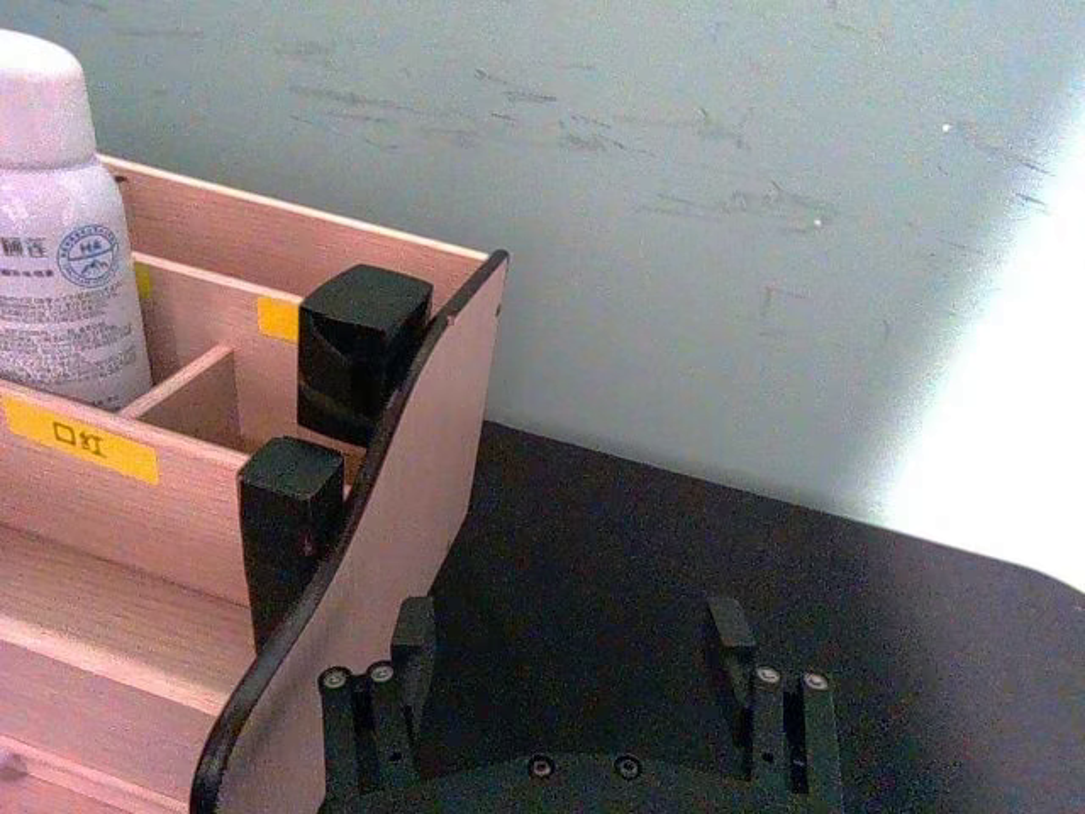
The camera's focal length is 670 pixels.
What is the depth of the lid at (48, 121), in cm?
17.3
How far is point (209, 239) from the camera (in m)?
0.281
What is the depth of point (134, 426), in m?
0.188
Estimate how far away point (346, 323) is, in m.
0.175
